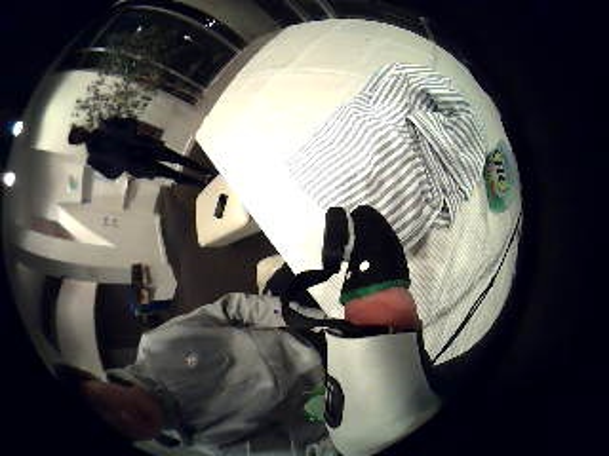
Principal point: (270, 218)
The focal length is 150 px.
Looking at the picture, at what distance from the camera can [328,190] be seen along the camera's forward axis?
0.738 feet

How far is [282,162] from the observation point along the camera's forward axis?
0.967 feet

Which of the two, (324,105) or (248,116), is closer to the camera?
(324,105)

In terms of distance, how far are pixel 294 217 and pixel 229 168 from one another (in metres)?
0.264

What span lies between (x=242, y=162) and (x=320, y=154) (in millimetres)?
217

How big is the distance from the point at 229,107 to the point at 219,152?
22.9cm

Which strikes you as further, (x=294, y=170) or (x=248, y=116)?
(x=248, y=116)

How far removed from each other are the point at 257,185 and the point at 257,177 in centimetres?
1.9

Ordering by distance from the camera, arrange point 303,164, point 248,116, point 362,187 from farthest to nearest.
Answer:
point 248,116, point 303,164, point 362,187

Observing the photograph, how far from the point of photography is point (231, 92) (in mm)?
522

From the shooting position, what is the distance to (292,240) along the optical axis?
0.848 ft

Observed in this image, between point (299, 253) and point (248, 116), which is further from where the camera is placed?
point (248, 116)

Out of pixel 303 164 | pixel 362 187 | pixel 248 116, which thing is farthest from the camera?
pixel 248 116

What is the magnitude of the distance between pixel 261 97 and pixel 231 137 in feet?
0.535

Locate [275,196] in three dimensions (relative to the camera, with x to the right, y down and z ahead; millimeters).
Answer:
(9, -43, 295)

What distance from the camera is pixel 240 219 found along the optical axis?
0.802 meters

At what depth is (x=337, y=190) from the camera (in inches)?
8.44

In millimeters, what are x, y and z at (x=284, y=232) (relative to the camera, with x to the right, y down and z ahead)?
(26, 27, 271)

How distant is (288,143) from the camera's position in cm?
29.3

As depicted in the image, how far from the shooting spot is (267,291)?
1.793 feet

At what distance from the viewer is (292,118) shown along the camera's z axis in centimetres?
29.6

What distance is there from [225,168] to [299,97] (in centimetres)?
28.4

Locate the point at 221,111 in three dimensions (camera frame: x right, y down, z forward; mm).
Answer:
(-211, -466, 532)
